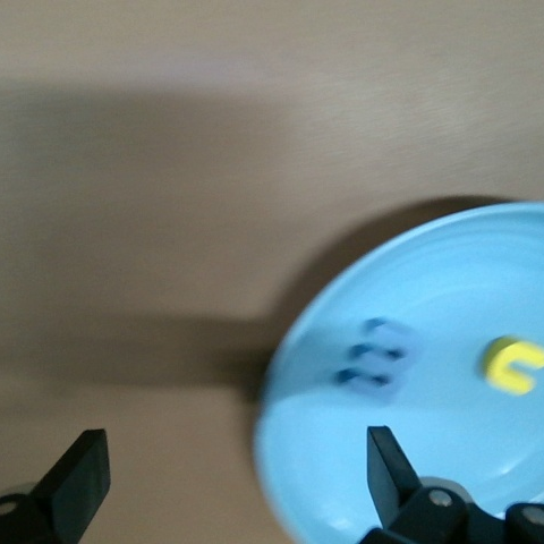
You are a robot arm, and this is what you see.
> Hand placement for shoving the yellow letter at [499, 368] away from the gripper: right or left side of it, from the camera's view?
left
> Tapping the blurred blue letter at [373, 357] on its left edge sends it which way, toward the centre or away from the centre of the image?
away from the centre
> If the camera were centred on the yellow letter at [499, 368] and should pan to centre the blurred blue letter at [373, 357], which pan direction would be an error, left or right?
right
